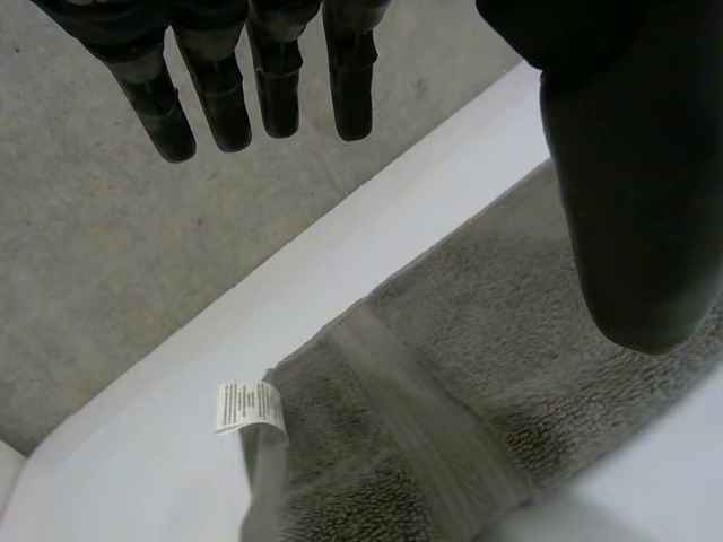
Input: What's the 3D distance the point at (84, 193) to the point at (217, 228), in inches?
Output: 6.6
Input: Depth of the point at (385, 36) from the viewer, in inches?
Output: 27.4
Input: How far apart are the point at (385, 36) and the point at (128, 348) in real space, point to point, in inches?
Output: 23.8
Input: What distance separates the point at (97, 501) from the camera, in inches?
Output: 14.7
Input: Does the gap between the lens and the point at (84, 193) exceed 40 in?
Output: No.
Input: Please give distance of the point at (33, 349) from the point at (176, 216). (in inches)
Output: 9.6
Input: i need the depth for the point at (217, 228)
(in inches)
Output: 24.9
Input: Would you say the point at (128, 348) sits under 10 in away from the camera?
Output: No.
